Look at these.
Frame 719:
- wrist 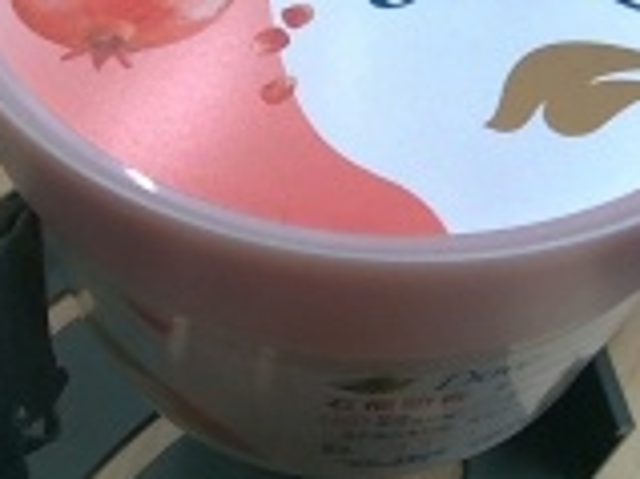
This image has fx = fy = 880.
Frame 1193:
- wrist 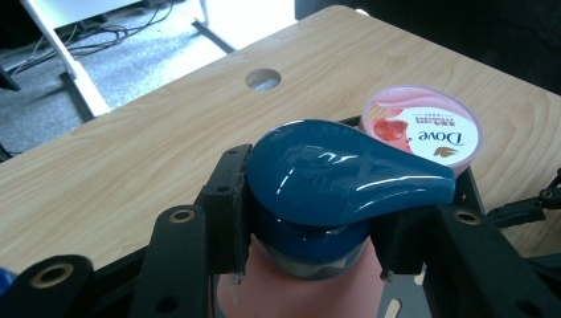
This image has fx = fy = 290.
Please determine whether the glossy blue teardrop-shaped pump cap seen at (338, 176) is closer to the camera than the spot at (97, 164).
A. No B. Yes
B
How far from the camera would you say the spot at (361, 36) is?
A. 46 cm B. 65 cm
A
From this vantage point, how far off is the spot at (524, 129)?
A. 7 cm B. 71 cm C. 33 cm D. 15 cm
C
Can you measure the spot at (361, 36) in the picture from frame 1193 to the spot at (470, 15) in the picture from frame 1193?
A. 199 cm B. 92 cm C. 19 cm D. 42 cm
B
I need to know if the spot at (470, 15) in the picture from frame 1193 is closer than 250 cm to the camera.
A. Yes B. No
A
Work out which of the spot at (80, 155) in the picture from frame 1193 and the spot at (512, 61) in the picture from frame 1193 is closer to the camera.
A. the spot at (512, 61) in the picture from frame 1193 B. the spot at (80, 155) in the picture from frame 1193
B
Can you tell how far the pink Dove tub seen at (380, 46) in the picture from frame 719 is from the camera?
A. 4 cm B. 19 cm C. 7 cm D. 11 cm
C
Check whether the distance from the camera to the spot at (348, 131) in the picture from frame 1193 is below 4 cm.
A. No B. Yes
A
